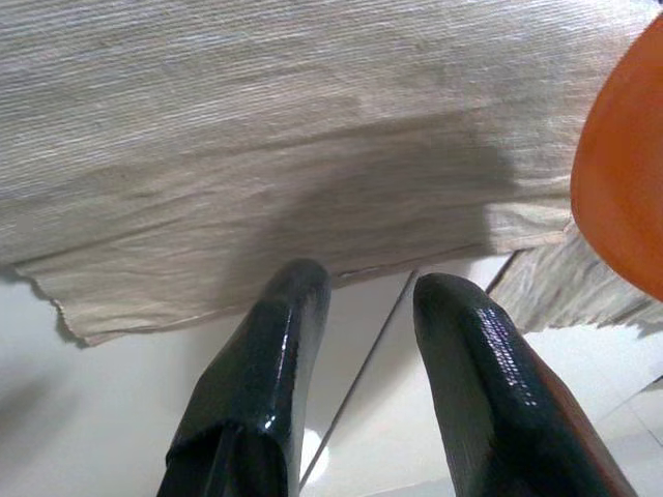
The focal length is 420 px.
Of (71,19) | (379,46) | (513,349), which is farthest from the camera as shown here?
(379,46)

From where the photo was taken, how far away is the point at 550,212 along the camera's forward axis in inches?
10.28

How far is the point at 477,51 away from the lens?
0.155 meters

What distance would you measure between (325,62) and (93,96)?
6.9 cm

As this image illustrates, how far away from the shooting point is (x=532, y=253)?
11.88 inches

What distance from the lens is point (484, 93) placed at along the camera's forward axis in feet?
0.565

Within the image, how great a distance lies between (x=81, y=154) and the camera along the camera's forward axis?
126 millimetres

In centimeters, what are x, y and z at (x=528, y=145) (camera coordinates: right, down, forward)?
(9.5, -5.0, 20.6)

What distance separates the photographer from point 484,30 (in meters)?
0.149

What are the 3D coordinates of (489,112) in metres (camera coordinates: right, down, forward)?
(0.067, -0.058, 0.181)

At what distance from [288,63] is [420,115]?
6.1 centimetres

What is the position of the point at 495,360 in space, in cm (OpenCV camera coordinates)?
(2.5, 1.7, 6.4)

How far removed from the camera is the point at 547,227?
275mm

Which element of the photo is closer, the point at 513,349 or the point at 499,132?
the point at 513,349

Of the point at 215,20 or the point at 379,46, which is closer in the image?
the point at 215,20

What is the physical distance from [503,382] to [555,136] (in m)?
0.183

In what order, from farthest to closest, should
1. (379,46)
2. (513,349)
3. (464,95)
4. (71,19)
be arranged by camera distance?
(464,95) > (379,46) > (71,19) > (513,349)

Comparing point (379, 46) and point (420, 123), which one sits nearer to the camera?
point (379, 46)

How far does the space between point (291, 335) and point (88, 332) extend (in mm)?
179

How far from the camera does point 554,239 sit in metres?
0.291

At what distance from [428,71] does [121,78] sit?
10.3cm

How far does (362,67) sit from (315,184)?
0.053 metres

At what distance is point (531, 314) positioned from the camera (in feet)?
1.255
